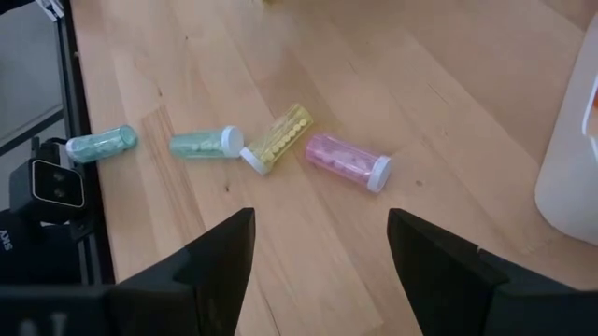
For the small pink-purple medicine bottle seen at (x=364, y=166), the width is 2.3 cm.
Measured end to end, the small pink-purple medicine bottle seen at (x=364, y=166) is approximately 6.4 cm.
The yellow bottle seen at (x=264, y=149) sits 24.4 cm from the camera.
